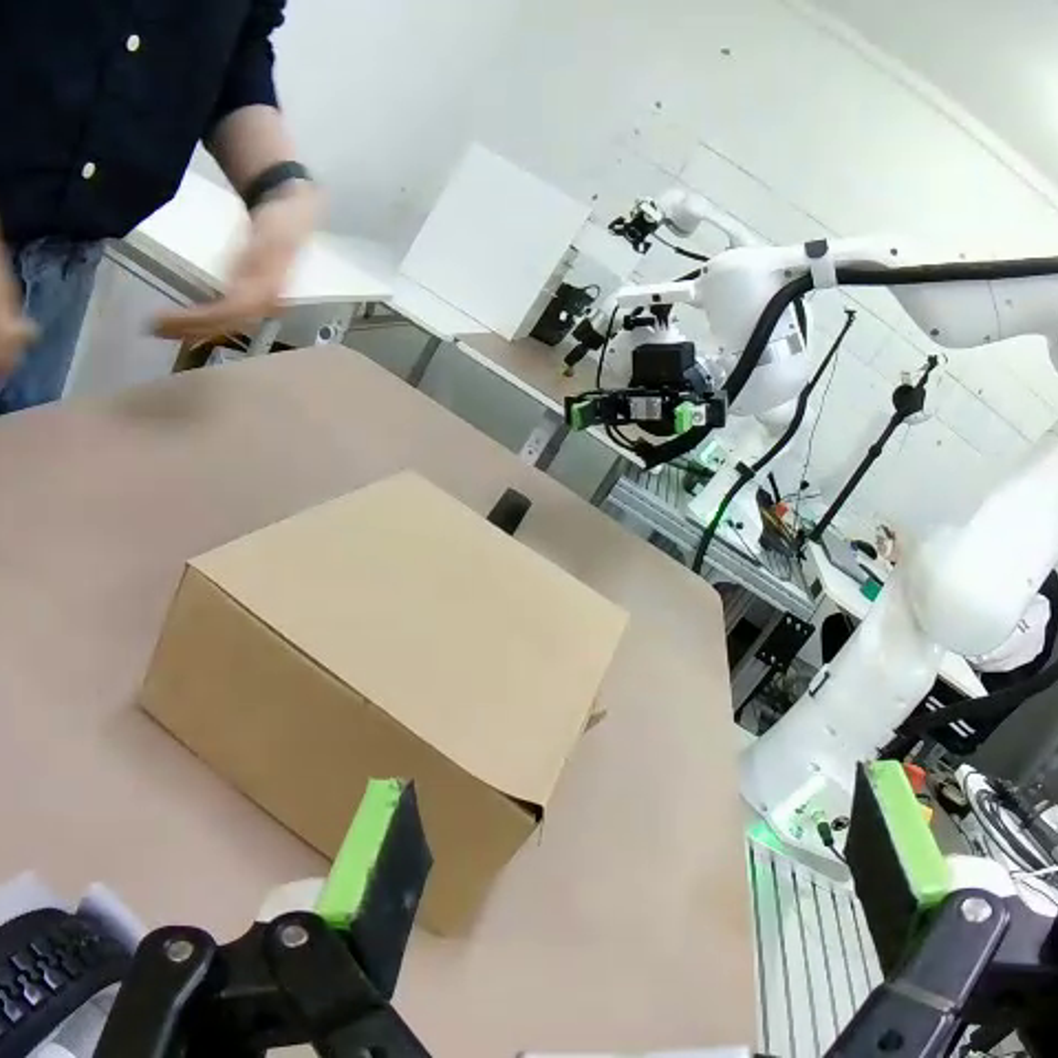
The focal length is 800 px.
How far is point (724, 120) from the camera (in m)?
2.884
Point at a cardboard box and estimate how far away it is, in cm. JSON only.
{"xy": [380, 638], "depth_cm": 34.8}
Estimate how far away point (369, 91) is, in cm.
235.5
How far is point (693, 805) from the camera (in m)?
0.547
